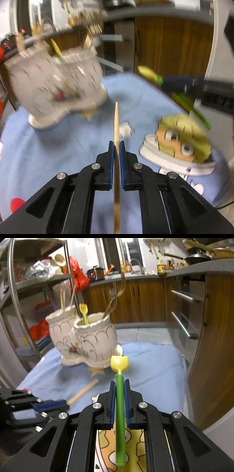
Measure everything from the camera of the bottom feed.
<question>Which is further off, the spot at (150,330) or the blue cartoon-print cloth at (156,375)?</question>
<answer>the spot at (150,330)</answer>
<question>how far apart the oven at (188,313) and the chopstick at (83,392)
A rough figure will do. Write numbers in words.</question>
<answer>seven hundred sixteen millimetres</answer>
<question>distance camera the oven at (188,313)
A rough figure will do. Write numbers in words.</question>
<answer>five hundred sixty-three millimetres</answer>
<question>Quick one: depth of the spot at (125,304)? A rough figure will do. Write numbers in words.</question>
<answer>one thousand four hundred thirty-four millimetres</answer>
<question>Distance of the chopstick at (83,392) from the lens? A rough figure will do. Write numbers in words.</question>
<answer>two hundred eighteen millimetres</answer>
